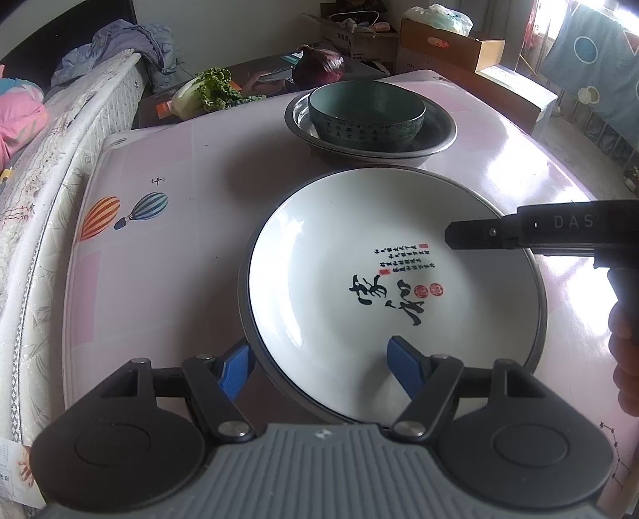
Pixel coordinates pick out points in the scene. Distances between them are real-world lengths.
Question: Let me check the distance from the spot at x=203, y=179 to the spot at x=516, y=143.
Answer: About 41cm

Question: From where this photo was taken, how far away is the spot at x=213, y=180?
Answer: About 28cm

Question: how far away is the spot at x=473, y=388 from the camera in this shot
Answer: About 8cm

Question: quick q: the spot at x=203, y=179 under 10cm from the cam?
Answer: No

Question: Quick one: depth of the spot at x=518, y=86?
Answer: About 70cm

